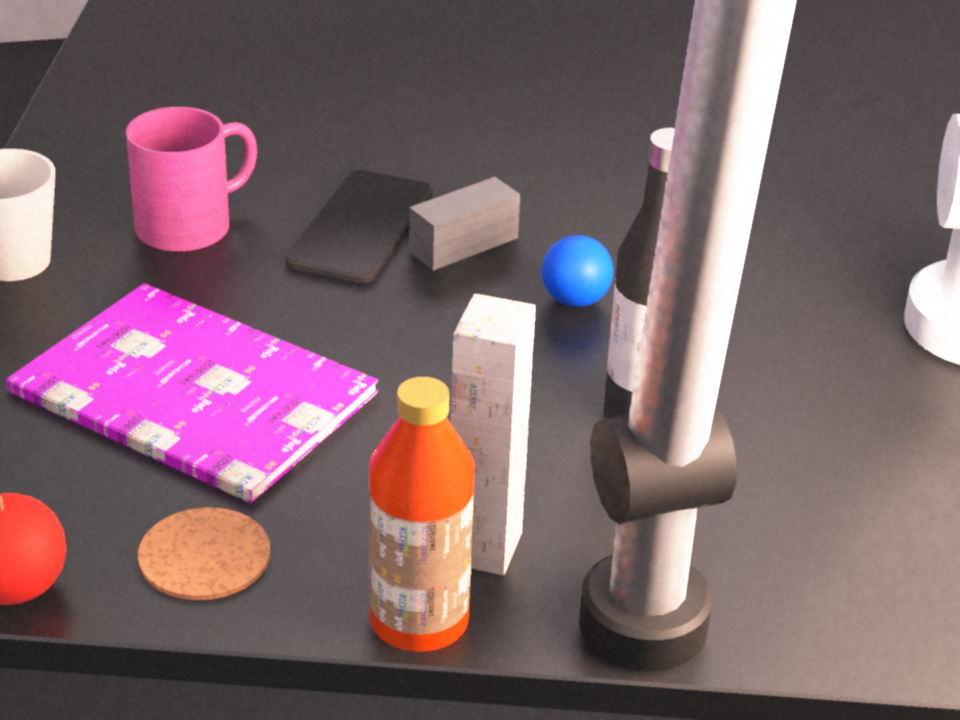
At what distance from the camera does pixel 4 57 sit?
3807 mm

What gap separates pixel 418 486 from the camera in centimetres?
108.7

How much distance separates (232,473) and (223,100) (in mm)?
563

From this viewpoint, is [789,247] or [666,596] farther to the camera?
[789,247]

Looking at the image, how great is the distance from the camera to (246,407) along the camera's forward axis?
1.340 m

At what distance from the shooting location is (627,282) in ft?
4.189

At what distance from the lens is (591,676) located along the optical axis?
114.9 cm

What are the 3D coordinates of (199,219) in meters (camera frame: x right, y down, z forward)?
(-0.229, -0.115, 1.513)

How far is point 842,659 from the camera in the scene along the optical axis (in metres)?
1.168

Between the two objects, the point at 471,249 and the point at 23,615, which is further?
the point at 471,249

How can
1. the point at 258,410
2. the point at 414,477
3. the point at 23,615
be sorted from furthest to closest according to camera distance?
1. the point at 258,410
2. the point at 23,615
3. the point at 414,477

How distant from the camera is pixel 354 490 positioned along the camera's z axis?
1286mm

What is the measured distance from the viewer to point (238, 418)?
132.9 centimetres

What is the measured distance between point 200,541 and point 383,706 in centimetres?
120.1

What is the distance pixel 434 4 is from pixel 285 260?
1.681 ft

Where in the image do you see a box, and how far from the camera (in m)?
[494,419], 1.147 m

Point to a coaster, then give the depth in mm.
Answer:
(204, 553), 1223 mm

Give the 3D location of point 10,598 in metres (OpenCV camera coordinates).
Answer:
(-0.294, 0.149, 1.158)

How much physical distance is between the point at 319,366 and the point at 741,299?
1.159 feet
